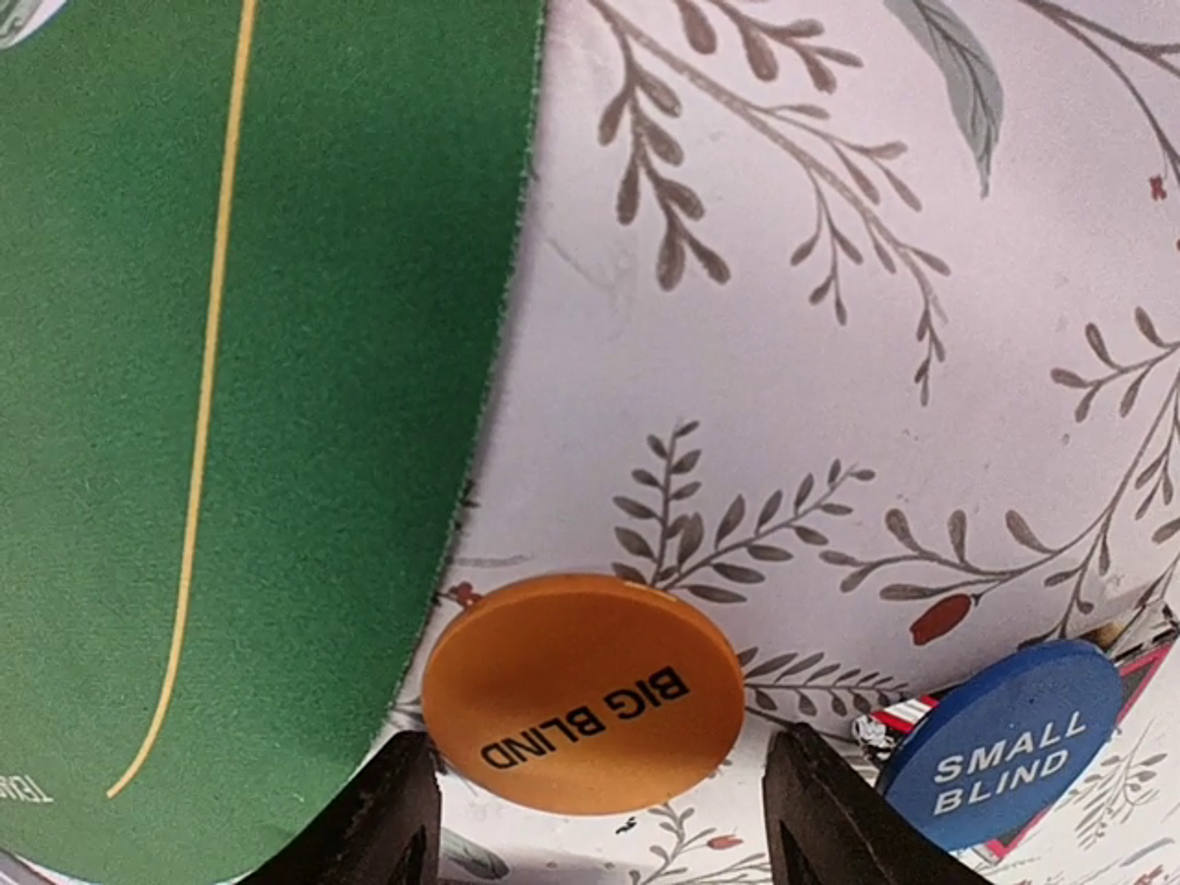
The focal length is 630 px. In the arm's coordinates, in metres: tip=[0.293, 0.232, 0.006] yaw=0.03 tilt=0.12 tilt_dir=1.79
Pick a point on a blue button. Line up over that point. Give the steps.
Blue button: at (1009, 738)
Where the gripper would land: (601, 760)
Error right in the picture ≈ 0.064 m
Error up in the picture ≈ 0.008 m
Picture right, in the arm's axes = (cos(yaw), sin(yaw)) = (cos(0.03), sin(0.03)) = (1.000, 0.030)
Picture up, in the arm's axes = (-sin(yaw), cos(yaw)) = (-0.030, 1.000)
Move = error right × picture right + error up × picture up = 0.064 × (1.000, 0.030) + 0.008 × (-0.030, 1.000) = (0.064, 0.010) m
New position = tip + move = (0.293, 0.232) + (0.064, 0.010) = (0.357, 0.242) m
Distance to move = √(0.064² + 0.010²) = 0.065 m
Lined up before moving (within 0.02 m)? 0.065 ≥ 0.02, so no
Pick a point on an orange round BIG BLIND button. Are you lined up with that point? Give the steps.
Orange round BIG BLIND button: at (583, 692)
Where the gripper would land: (601, 760)
Error right in the picture ≈ -0.002 m
Error up in the picture ≈ 0.018 m
Picture right, in the arm's axes = (cos(yaw), sin(yaw)) = (cos(0.03), sin(0.03)) = (1.000, 0.030)
Picture up, in the arm's axes = (-sin(yaw), cos(yaw)) = (-0.030, 1.000)
Move = error right × picture right + error up × picture up = -0.002 × (1.000, 0.030) + 0.018 × (-0.030, 1.000) = (-0.003, 0.018) m
New position = tip + move = (0.293, 0.232) + (-0.003, 0.018) = (0.290, 0.250) m
Distance to move = √((-0.003)² + 0.018²) = 0.018 m
Lined up (within 0.02 m)? 0.018 < 0.02, so yes
